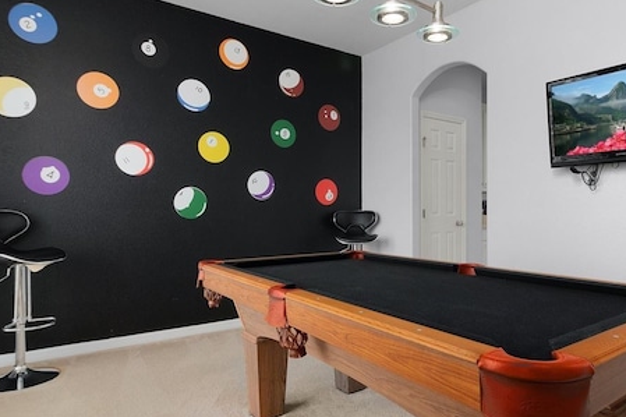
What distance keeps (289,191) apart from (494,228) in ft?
6.87

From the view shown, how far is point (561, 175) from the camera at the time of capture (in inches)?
119

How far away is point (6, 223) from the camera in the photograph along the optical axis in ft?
10.8

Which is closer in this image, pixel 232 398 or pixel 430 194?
pixel 232 398

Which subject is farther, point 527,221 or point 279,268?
point 527,221

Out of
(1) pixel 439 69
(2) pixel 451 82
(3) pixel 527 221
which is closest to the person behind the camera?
(3) pixel 527 221

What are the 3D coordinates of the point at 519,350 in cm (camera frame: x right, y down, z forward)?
(47, 32, 93)

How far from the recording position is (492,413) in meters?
0.82

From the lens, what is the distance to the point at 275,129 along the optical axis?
4.56 metres

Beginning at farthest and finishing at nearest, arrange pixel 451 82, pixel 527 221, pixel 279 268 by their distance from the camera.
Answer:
pixel 451 82, pixel 527 221, pixel 279 268

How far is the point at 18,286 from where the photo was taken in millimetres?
3102

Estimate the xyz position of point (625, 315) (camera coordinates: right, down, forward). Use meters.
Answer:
(0.88, 0.30, 1.13)

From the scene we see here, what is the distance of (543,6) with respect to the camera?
3.19m

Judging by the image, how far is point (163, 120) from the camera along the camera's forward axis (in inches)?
159

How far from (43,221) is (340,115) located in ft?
9.86

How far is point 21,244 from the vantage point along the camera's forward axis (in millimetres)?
3477

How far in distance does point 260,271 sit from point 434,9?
171 centimetres

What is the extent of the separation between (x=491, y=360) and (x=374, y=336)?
0.39 m

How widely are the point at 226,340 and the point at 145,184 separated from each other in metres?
1.50

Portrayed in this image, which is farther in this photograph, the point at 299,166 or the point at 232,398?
the point at 299,166

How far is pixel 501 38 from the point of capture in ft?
11.5

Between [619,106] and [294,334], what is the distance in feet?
8.20

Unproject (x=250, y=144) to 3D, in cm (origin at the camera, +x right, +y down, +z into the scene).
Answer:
(-59, -62, 441)
